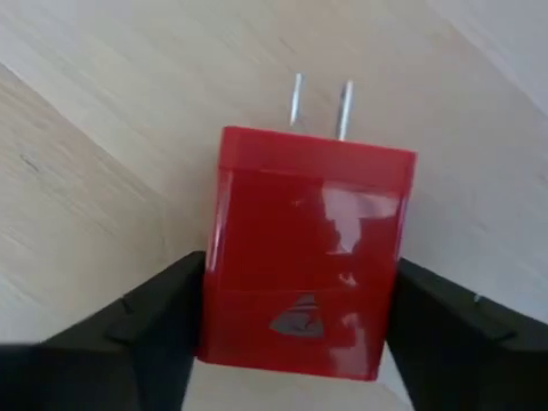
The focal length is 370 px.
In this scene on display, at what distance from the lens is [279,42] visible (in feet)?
0.34

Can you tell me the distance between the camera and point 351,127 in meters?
0.11

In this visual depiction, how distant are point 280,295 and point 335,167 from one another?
32 millimetres

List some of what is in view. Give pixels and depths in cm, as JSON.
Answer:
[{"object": "red plug block", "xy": [301, 268], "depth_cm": 8.7}]

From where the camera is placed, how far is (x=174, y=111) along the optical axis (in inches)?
4.08

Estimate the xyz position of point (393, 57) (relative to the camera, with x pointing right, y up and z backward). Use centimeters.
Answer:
(3.4, 4.2, -10.7)

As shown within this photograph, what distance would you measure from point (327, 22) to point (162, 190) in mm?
67

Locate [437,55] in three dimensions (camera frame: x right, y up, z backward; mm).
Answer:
(47, 43, -108)

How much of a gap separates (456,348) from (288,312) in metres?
0.04

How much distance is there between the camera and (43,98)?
10.0 centimetres

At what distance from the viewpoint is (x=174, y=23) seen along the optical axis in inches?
4.00

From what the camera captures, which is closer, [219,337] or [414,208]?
[219,337]

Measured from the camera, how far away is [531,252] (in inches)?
4.53

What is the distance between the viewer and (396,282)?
0.09 meters

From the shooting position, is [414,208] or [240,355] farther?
[414,208]

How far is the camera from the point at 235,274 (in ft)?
0.28
